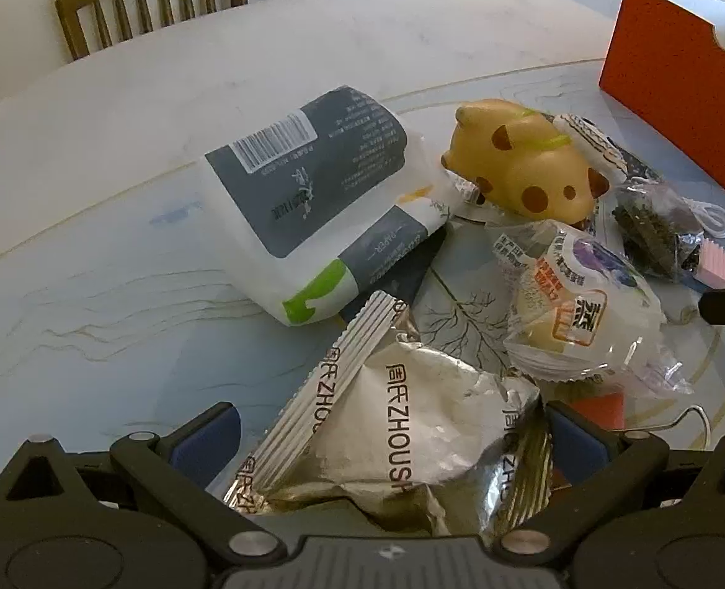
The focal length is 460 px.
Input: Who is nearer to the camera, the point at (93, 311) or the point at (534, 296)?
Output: The point at (534, 296).
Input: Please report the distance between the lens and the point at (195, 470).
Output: 10.7 cm.
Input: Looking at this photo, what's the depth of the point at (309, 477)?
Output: 13.5 cm.
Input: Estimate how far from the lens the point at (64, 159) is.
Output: 29.2 cm.
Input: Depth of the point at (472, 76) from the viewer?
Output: 35.0 cm.
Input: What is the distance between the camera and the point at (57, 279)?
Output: 22.3 cm.
